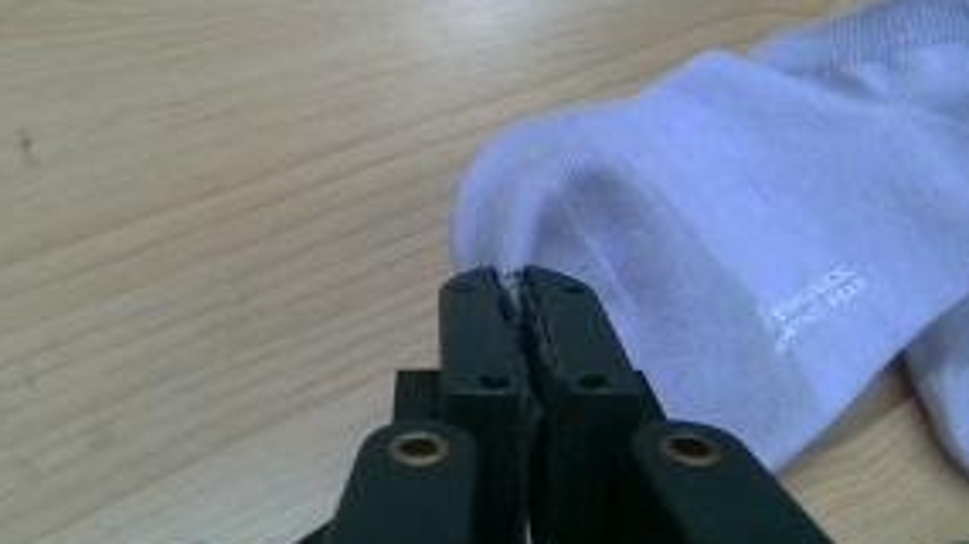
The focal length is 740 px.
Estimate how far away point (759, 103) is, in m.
0.17
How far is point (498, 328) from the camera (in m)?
0.09
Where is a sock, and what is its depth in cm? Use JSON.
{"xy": [783, 202], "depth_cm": 16.4}
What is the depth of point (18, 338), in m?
0.18
